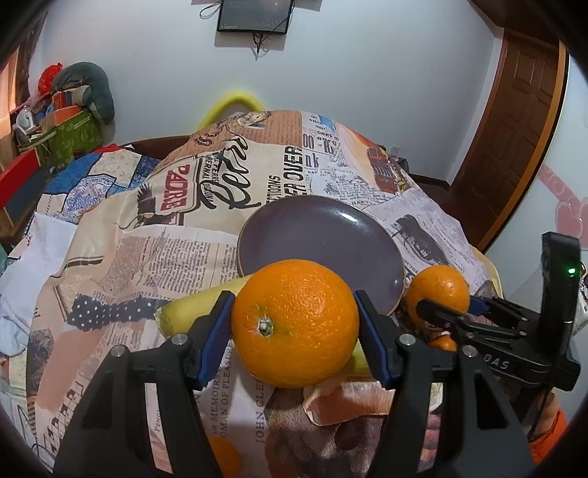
| Distance (the spot at pixel column 343, row 424, the purple plate at column 367, row 217) | 0.252 m |
| cloth (x, y) | column 146, row 257 |
| the spot at pixel column 208, row 104 z distance from camera | 1.156 m |
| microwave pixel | no microwave visible |
